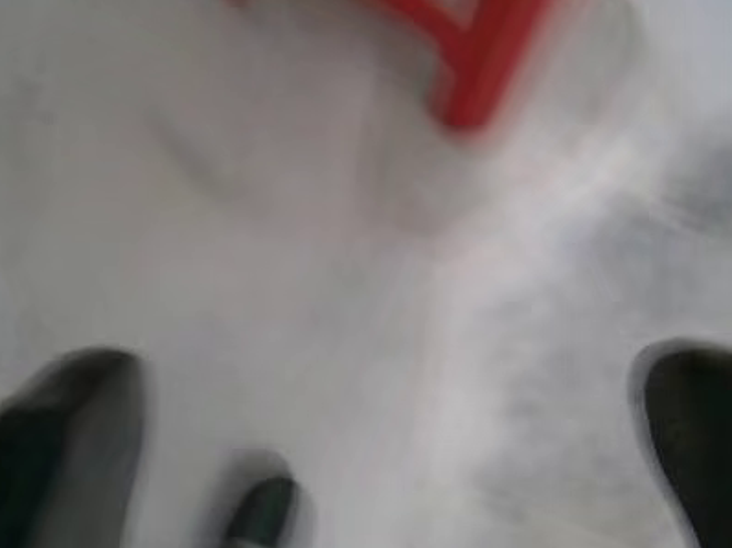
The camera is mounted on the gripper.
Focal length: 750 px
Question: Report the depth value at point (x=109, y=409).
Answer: 3.2 in

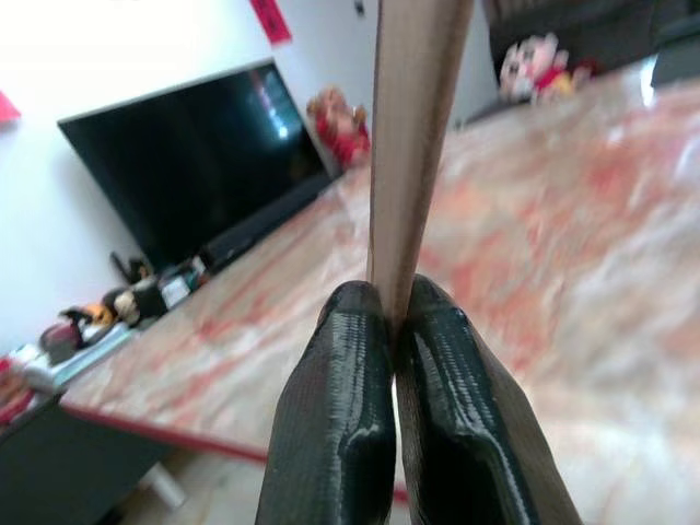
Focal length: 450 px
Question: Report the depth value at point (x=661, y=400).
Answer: 7.1 in

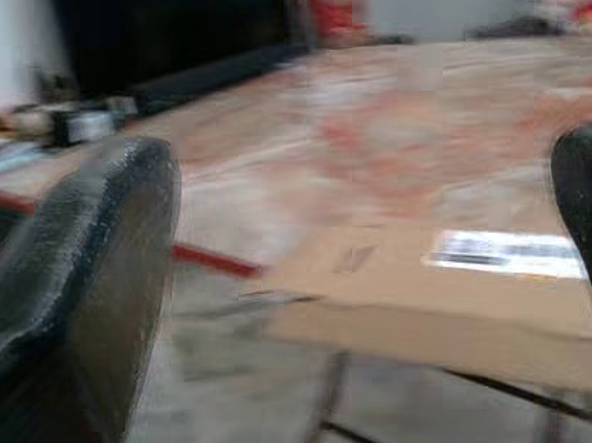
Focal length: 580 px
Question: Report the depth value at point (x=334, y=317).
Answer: 13.0 in

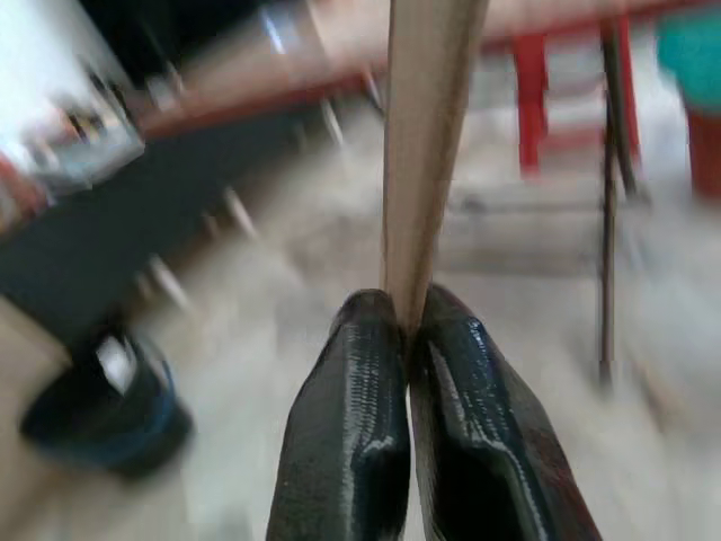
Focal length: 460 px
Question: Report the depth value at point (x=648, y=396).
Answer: 32.9 in

